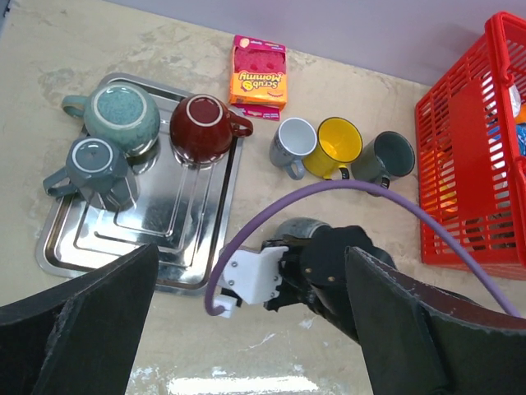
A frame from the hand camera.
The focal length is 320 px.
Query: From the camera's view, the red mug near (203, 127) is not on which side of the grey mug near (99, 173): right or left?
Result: Left
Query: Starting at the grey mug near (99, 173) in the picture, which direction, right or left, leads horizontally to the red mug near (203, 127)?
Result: Right
